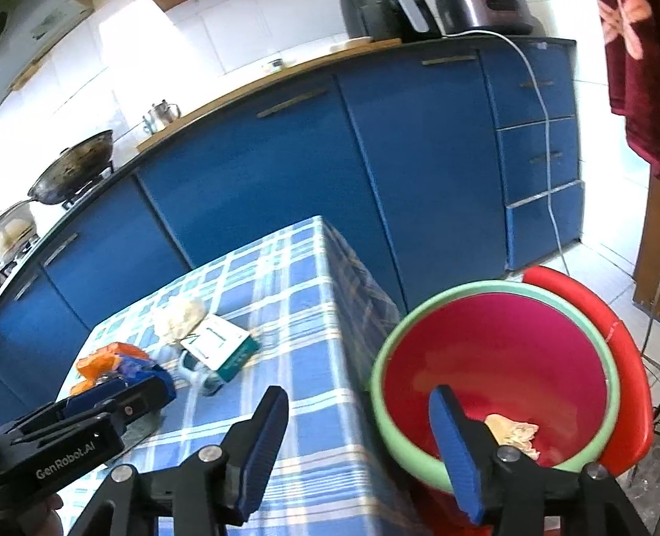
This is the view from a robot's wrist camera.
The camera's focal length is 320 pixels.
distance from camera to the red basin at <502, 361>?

36.5 cm

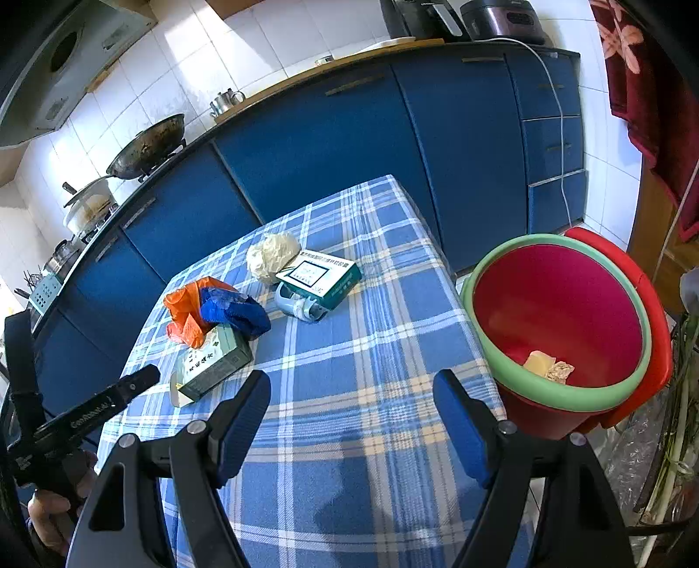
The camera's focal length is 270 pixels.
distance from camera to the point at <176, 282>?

51.1 cm

